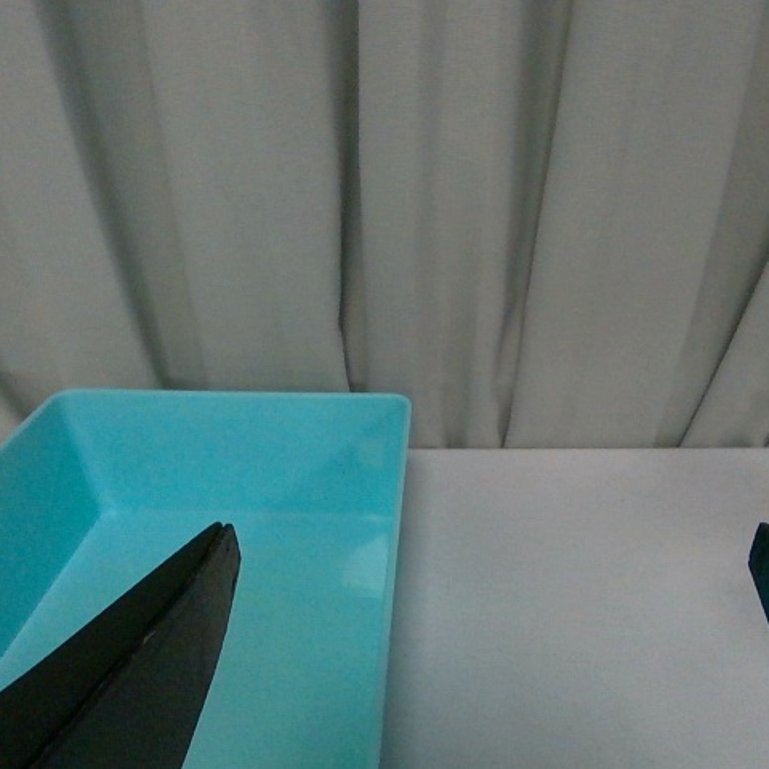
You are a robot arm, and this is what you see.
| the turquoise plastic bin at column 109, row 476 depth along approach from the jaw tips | 291 mm |
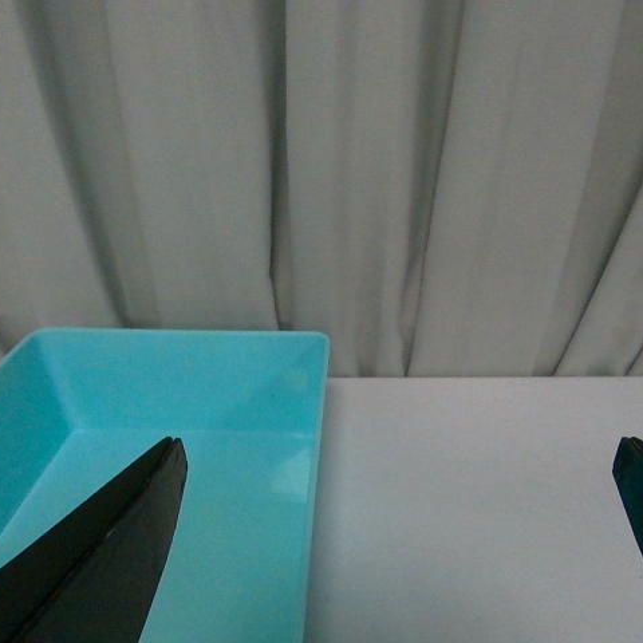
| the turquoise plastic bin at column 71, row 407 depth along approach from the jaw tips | 290 mm |
